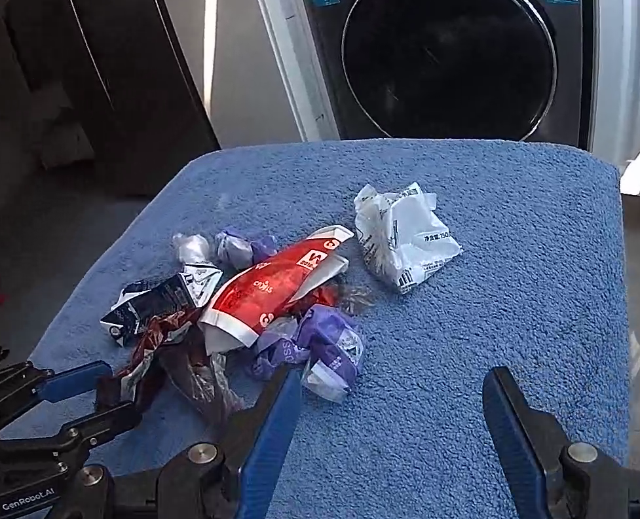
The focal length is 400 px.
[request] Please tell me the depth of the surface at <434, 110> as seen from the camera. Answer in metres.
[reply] 0.846
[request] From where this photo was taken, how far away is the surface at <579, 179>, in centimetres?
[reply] 32.9
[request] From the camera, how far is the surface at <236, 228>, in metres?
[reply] 0.441
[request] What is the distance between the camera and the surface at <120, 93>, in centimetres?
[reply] 132.5
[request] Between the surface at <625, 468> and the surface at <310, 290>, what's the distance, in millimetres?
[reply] 253
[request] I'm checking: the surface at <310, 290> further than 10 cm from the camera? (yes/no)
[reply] Yes
